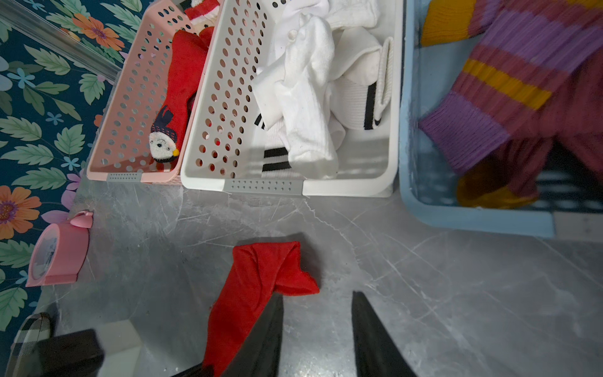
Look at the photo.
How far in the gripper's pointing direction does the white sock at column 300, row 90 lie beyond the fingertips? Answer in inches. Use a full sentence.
Moving straight along its axis, the tool tip reaches the level of the white sock at column 300, row 90 after 5.3 inches.
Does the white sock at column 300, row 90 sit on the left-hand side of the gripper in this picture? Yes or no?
yes
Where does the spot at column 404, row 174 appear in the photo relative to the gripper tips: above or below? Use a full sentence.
The spot at column 404, row 174 appears above the gripper tips in the photo.
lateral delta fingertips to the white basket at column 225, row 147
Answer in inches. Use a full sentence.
Laterally, the white basket lies away from the gripper tips by 4.4 inches left.
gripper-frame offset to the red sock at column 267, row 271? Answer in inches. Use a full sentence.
Measured from the fingertips in gripper coordinates, the red sock at column 267, row 271 lies 1.9 inches left, 3.6 inches down and 3.9 inches forward.
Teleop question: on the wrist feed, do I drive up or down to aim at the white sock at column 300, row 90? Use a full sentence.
Going by the hand-eye camera, the hand must shift toward the white sock at column 300, row 90 up.
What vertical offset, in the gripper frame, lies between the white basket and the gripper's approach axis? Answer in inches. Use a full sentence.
The TCP, moving up or down in the tool frame to center on the white basket, needs to go 0.3 inches up.
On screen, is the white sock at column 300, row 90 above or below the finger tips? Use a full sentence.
In the picture, the white sock at column 300, row 90 is above the finger tips.
